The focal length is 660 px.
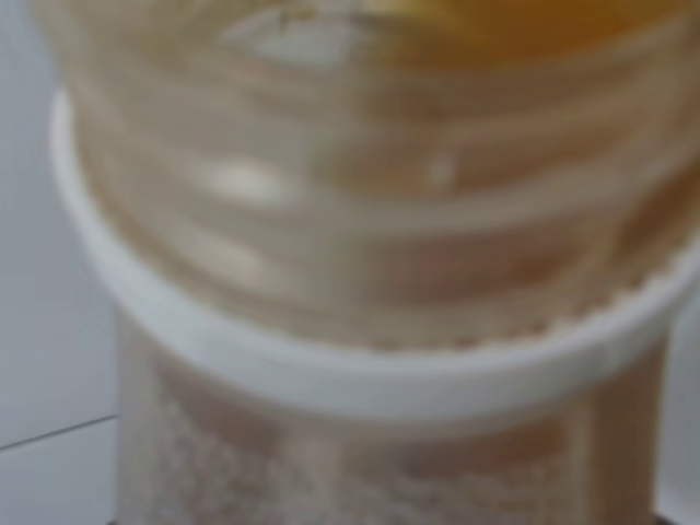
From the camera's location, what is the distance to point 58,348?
0.355 metres

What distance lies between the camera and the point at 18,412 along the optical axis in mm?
368

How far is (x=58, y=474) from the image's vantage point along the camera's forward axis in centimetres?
38.2

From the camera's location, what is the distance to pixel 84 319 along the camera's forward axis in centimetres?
35.3

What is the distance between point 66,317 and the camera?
1.145 feet

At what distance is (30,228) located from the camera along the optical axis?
0.319 metres

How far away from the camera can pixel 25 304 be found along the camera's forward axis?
0.339 metres

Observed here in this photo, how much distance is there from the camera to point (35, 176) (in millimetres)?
308

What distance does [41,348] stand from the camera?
352 millimetres

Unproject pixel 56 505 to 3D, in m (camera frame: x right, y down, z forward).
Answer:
(-0.168, 0.142, 0.385)

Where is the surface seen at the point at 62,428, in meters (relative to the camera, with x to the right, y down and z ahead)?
(-0.160, 0.095, 0.376)
